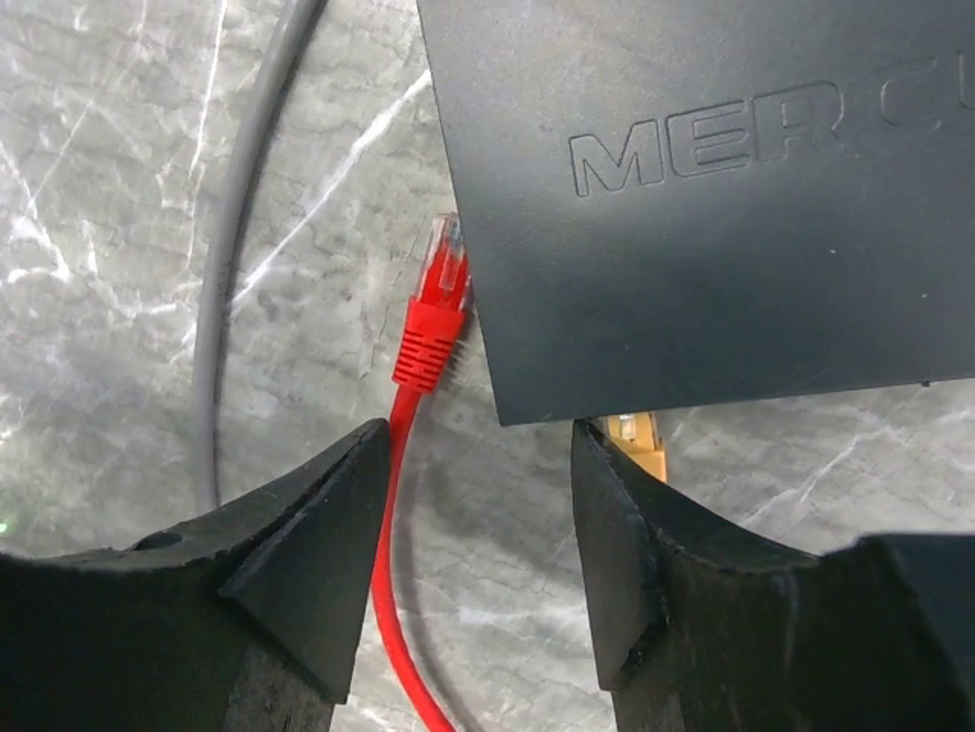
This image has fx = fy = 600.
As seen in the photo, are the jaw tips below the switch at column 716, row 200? Yes
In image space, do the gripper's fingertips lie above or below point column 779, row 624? Above
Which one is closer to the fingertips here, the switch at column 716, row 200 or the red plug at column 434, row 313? The red plug
